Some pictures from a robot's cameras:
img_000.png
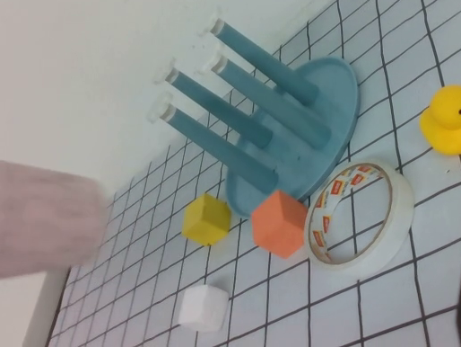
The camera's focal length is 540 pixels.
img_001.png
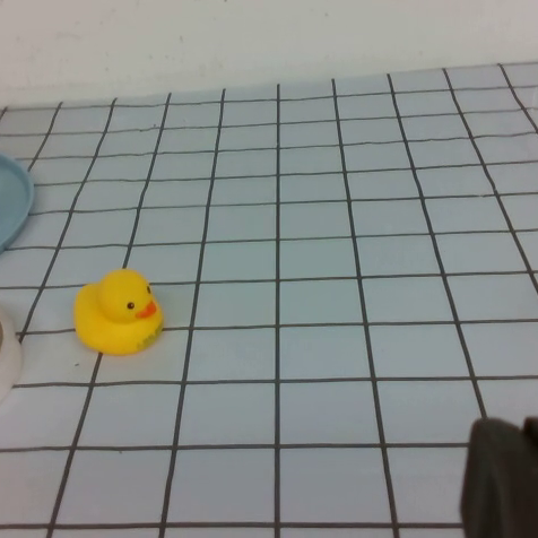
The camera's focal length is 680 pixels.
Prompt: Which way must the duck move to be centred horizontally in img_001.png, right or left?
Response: Right

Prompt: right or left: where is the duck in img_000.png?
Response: Right

